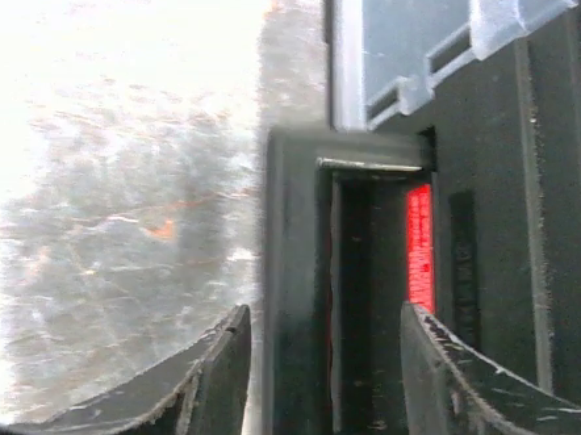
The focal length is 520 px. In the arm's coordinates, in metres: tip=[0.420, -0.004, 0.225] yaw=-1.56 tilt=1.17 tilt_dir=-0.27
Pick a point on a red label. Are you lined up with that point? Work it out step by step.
Red label: at (419, 199)
Spot straight below the gripper: (141, 346)
Error right in the picture ≈ 0.065 m
Error up in the picture ≈ 0.056 m
Picture right, in the arm's axes = (cos(yaw), sin(yaw)) = (cos(-1.56), sin(-1.56)) = (0.011, -1.000)
Picture up, in the arm's axes = (-sin(yaw), cos(yaw)) = (1.000, 0.011)
Move = error right × picture right + error up × picture up = 0.065 × (0.011, -1.000) + 0.056 × (1.000, 0.011) = (0.057, -0.064) m
New position = tip + move = (0.420, -0.004) + (0.057, -0.064) = (0.477, -0.068) m
Distance to move = √(0.057² + (-0.064)²) = 0.086 m
Lined up (within 0.02 m)? 0.086 ≥ 0.02, so no
